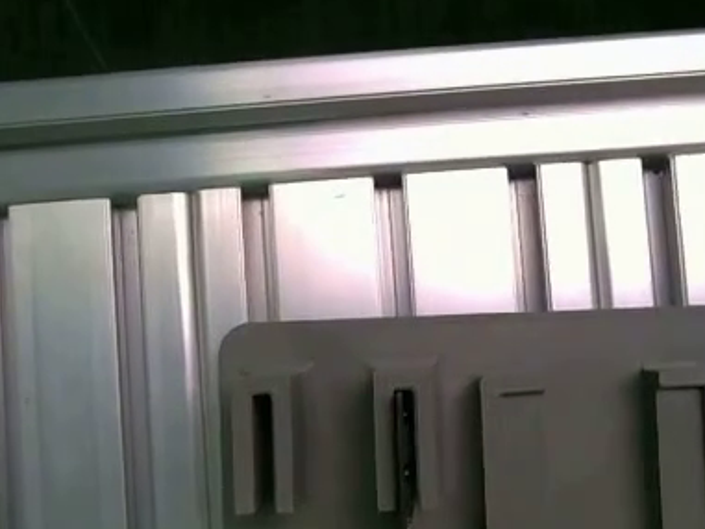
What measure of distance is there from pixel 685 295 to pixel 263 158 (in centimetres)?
12.9

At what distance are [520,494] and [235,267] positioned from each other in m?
0.103

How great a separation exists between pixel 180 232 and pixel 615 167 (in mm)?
129

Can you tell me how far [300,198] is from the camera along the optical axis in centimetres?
21.7

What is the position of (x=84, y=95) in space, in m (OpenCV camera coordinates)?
(-0.079, -0.049, 0.221)

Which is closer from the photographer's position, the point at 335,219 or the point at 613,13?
the point at 335,219

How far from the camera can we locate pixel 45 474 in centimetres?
21.1

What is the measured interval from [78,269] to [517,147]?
13.3cm

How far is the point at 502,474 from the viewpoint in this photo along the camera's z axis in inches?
7.55

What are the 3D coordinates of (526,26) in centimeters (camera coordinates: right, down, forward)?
(23.5, -32.0, 100.7)

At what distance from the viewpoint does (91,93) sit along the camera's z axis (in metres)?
0.221

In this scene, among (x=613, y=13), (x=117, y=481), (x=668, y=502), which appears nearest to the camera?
(x=668, y=502)

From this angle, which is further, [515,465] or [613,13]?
[613,13]

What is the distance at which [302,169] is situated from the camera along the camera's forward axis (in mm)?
218

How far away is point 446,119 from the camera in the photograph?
219 millimetres

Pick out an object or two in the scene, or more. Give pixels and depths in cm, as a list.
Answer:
- ram (408, 479): 18.3 cm
- rack (583, 518): 19.8 cm

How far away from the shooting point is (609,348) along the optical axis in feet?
0.665

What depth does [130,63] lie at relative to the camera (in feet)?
3.363
